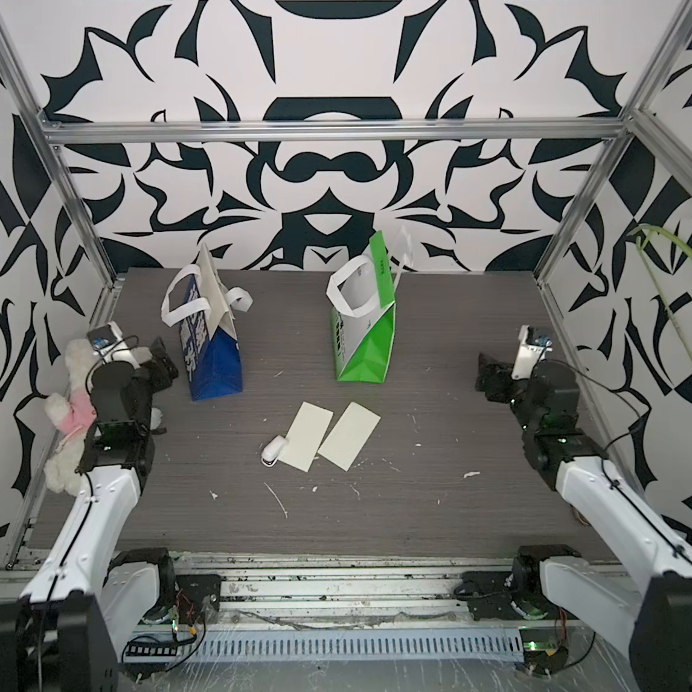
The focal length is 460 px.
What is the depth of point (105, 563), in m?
0.490
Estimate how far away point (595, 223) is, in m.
1.069
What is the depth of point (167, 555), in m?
0.697
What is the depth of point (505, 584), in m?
0.759
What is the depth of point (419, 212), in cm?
112.9
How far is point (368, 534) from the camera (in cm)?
82.6
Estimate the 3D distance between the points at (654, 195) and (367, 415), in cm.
70.8
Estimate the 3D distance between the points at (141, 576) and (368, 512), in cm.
40.7
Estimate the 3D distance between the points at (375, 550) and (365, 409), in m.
0.276
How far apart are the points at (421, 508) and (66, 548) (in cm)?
61.2
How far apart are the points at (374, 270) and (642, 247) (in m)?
0.520
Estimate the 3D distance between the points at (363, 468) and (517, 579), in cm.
31.2
